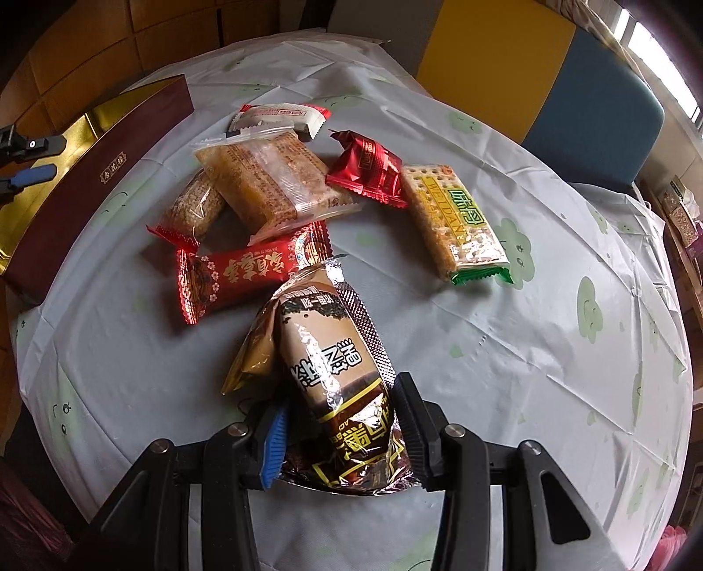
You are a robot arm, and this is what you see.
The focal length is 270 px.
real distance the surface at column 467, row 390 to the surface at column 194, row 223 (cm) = 17.3
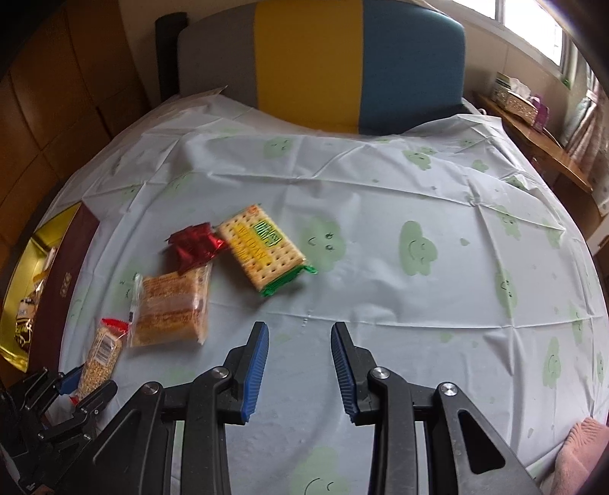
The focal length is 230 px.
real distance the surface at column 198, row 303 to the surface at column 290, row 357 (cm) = 8.5
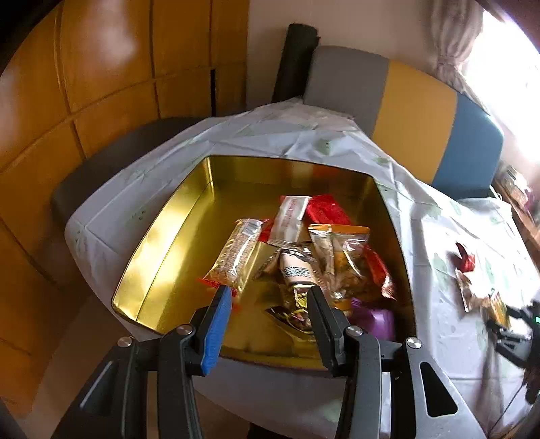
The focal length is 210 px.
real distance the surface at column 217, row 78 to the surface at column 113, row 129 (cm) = 67.5
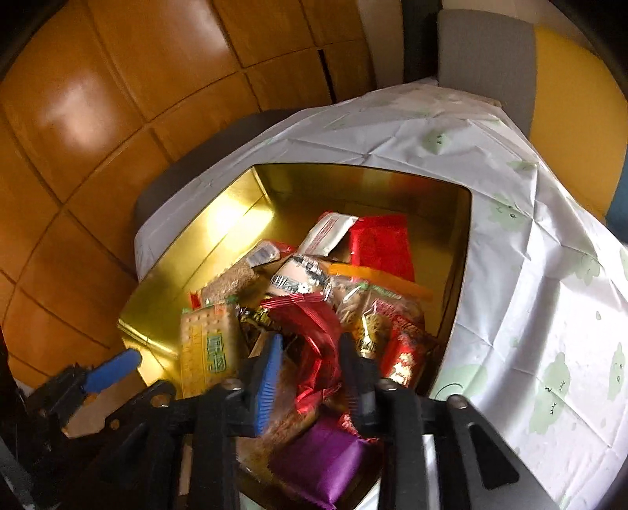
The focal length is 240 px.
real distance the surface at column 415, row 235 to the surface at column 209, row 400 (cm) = 22.1
